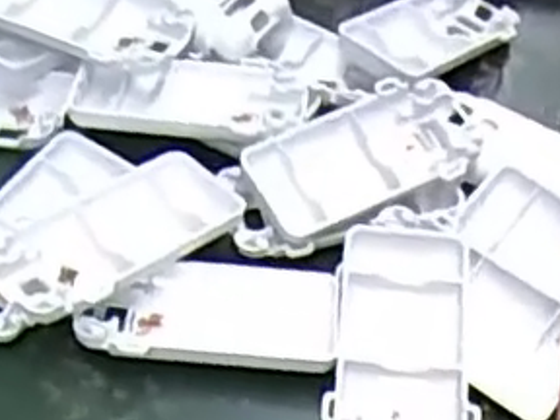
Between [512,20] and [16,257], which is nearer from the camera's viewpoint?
[16,257]

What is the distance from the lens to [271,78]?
48.0cm

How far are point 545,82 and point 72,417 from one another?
0.881 ft

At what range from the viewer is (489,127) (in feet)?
1.555

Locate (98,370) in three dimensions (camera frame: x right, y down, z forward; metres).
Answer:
(-0.065, 0.057, 0.399)

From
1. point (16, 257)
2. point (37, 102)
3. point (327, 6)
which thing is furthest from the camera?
point (327, 6)

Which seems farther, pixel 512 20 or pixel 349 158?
pixel 512 20

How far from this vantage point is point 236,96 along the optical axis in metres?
0.486

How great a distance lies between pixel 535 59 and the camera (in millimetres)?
528

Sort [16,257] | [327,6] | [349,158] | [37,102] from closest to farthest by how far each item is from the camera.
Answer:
[16,257] < [349,158] < [37,102] < [327,6]

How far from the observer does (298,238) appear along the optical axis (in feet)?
1.406

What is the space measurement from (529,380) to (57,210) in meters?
0.192

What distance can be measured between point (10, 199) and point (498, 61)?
0.241 meters

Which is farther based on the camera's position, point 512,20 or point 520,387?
point 512,20

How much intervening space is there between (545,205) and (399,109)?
0.071 metres

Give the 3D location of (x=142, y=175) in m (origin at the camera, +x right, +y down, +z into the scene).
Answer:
(-0.054, -0.013, 0.445)

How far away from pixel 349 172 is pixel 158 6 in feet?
0.380

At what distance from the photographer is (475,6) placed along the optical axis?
1.802ft

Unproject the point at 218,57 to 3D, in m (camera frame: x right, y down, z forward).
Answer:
(-0.026, -0.065, 0.481)

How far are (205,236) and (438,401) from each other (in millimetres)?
104

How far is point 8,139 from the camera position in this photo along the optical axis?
472mm

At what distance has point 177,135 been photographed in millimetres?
455

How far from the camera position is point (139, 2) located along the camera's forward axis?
490mm
